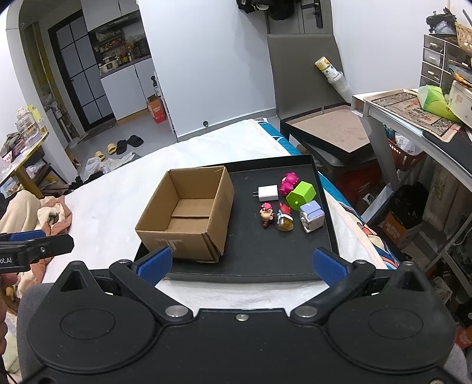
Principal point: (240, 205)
Query: Along the camera axes (x right, y down, z forward), how far is the white charger from the camera in each direction? Give signed values in centimetres.
Result: (6.5, -0.5, 53.6)
